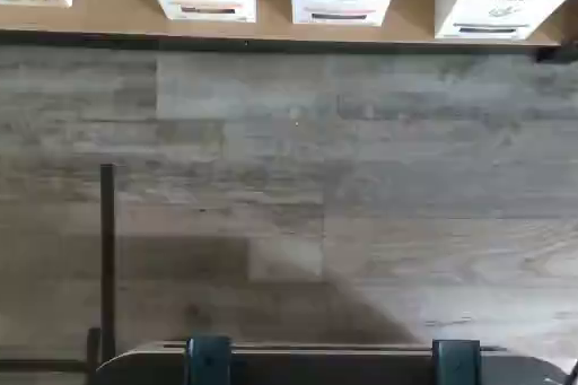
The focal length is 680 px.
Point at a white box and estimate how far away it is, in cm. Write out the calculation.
Position in the image: (481, 2)
Edges: (436, 3), (561, 3)
Span in pixels = 561 − 436 = 125 px
True span ≈ 15.5 cm
Depth = focal length × true span / span in pixels = 680 × 15.5 / 125 = 84.3 cm
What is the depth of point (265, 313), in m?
0.990
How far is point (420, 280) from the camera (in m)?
0.984
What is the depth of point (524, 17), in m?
0.822
